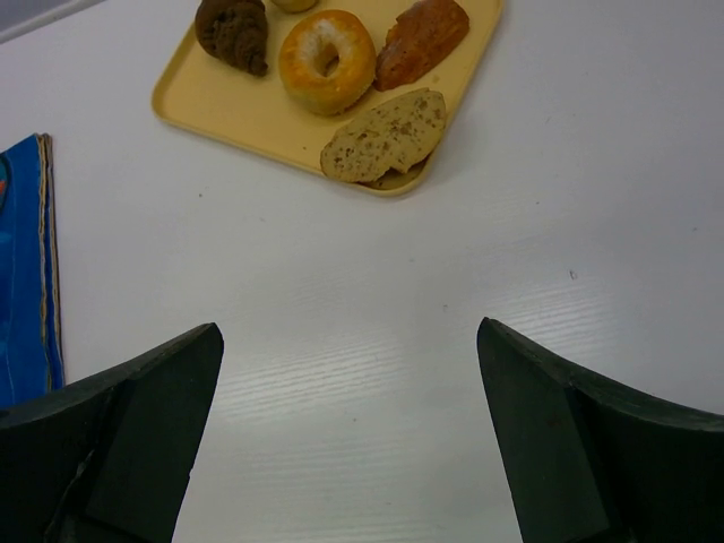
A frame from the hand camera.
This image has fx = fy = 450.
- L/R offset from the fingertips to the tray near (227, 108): Left: 12.6 cm
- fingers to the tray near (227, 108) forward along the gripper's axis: 32.4 cm
